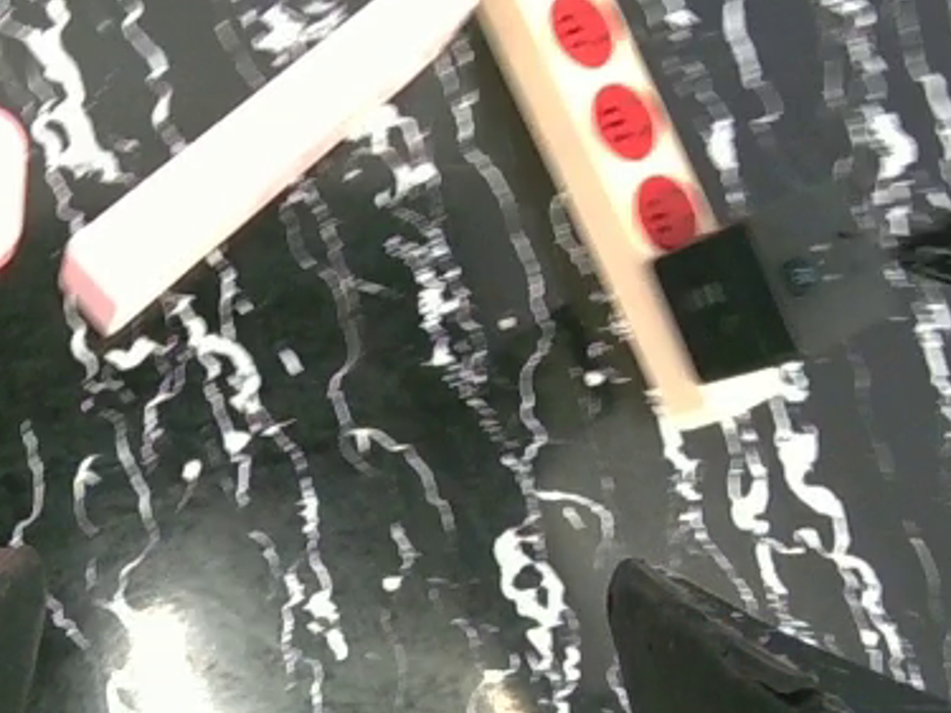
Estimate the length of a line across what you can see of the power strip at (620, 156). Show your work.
Actual size ≈ 5.7 cm
Edge pixels: (558, 186), (673, 132)
Apparent size = √((673 − 558)² + (186 − 132)²) = 127 px
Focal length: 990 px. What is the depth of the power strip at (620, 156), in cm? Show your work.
Distance from the camera = focal length × actual size / apparent size = 990 × 5.7 / 127 = 44.4 cm
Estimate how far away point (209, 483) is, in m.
0.370
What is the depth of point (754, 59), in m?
0.519
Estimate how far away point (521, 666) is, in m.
0.406
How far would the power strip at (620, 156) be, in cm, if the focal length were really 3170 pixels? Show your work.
Distance from the camera = focal length × actual size / apparent size = 3170 × 5.7 / 127 = 142.3 cm
